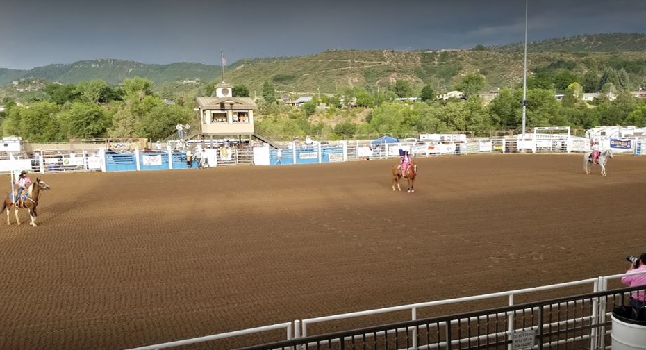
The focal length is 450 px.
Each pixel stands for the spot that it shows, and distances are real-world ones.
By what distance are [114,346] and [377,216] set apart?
35.0 ft

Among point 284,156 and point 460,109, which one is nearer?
point 284,156

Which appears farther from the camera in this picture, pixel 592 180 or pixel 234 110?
pixel 234 110

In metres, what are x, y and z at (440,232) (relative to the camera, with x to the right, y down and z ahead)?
(3.47, 1.69, 13.39)

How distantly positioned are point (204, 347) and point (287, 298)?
84.4 inches

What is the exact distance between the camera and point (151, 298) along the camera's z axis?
8.44 meters

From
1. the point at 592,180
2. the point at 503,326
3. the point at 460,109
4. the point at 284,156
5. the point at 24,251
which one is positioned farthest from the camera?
the point at 460,109

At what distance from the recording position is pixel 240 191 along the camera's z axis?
22.3 metres

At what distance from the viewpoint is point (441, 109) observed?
76343 millimetres

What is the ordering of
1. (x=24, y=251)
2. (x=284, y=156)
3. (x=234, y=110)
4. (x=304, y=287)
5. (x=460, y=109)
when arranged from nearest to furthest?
(x=304, y=287) < (x=24, y=251) < (x=284, y=156) < (x=234, y=110) < (x=460, y=109)

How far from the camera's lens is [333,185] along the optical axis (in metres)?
24.0

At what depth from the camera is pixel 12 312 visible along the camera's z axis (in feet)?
25.2

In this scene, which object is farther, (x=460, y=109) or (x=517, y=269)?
(x=460, y=109)

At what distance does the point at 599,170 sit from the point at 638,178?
395 centimetres

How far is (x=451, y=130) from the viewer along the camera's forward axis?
7219cm

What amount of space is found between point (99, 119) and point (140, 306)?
7623 centimetres

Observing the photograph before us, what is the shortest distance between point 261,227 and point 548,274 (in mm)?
8271

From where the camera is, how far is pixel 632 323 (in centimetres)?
463

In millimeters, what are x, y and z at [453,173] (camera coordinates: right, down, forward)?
(8013, -62, 28029)

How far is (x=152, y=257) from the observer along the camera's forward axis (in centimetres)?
1106

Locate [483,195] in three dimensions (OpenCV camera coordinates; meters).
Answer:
(6.96, 0.89, 19.75)

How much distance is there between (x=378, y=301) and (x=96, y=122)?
77.4 m

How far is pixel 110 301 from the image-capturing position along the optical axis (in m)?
8.28
